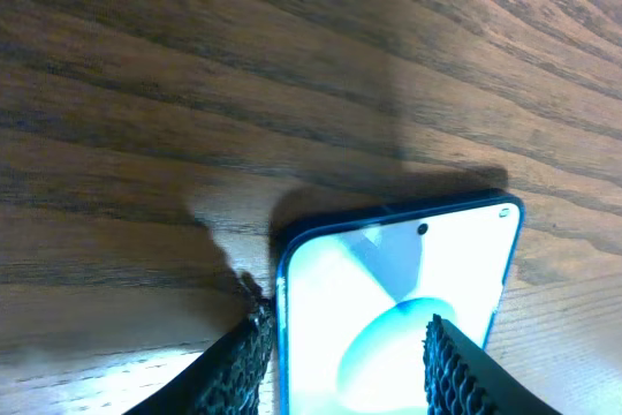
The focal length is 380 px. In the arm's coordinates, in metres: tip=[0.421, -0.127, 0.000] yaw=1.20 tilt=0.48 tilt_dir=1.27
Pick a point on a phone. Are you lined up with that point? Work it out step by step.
Phone: at (392, 264)
Going straight down, the gripper lands at: (337, 335)
Gap right in the image ≈ 0.016 m
Gap up in the image ≈ 0.018 m
Image right, in the arm's axes = (cos(yaw), sin(yaw)) = (cos(1.20), sin(1.20)) = (0.362, 0.932)
Image up, in the arm's axes = (-sin(yaw), cos(yaw)) = (-0.932, 0.362)
Move = gap right × image right + gap up × image up = 0.016 × (0.362, 0.932) + 0.018 × (-0.932, 0.362) = (-0.011, 0.021) m
Target = tip + move = (0.421, -0.127) + (-0.011, 0.021) = (0.410, -0.106) m
Length of the move = √((-0.011)² + 0.021²) = 0.024 m
Lined up (within 0.02 m)? 0.024 ≥ 0.02, so no
